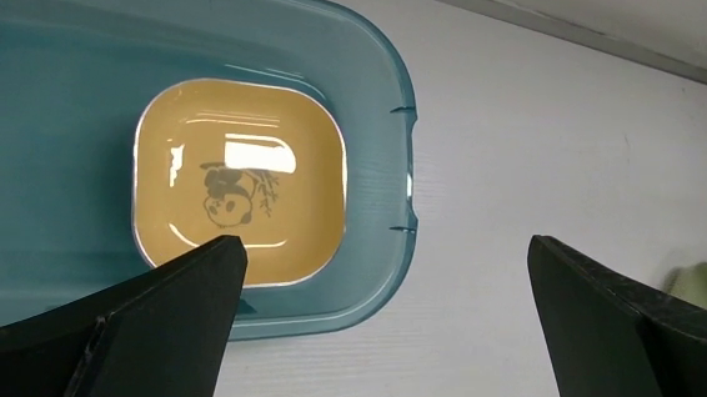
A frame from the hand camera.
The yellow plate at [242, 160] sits 0.248 meters from the gripper's fingertips.
